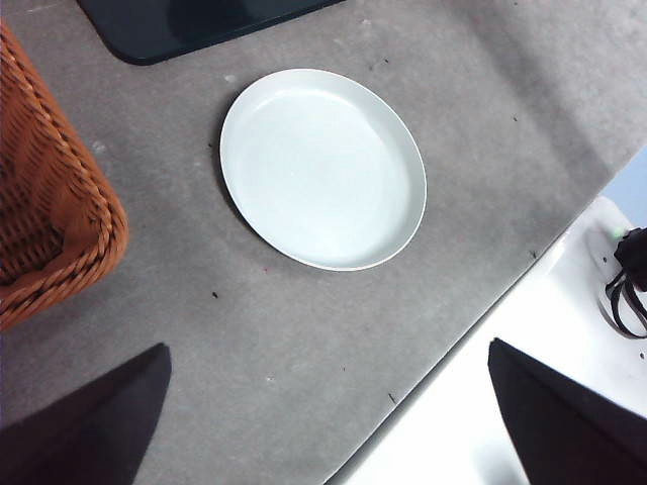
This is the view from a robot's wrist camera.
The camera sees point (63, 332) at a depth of 292 mm.
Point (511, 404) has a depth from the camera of 108 mm.
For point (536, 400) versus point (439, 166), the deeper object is point (439, 166).
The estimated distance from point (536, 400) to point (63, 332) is 289 mm.
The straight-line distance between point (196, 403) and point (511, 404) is 250 mm.
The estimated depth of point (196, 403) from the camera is 309 mm.
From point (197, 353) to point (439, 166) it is 290 mm.
